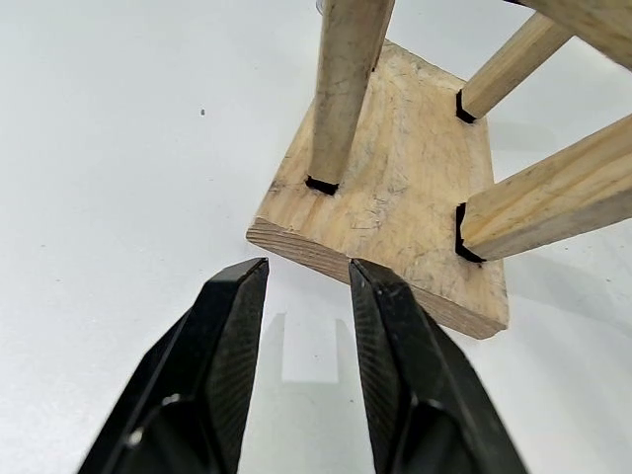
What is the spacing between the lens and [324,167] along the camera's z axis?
0.473 ft

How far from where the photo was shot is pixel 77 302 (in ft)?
0.405

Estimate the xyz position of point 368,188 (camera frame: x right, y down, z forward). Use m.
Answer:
(0.029, -0.036, 0.166)

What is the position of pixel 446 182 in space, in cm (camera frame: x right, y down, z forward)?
(8.3, -4.5, 18.9)

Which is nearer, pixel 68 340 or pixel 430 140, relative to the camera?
pixel 68 340

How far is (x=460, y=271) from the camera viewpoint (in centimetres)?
15.7

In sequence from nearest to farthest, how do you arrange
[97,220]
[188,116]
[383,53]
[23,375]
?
1. [23,375]
2. [97,220]
3. [188,116]
4. [383,53]

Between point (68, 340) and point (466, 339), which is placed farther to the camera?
point (466, 339)

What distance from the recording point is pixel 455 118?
9.16 inches

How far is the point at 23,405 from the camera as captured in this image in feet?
0.341

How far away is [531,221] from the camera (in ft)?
0.420

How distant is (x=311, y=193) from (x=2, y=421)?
0.148 meters

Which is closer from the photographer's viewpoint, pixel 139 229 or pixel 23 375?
pixel 23 375

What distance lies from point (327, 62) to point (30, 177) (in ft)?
0.482

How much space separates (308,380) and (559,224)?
125mm

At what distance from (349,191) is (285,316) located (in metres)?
0.074

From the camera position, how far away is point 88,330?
0.395ft

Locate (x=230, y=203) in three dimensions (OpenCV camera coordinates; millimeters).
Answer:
(-47, -27, 163)

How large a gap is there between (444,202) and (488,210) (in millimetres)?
29

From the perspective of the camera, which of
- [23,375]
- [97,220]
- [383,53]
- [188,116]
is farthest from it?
[383,53]

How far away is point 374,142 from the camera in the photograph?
0.187 m

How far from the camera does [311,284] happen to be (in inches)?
6.17

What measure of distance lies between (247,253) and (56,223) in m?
0.084
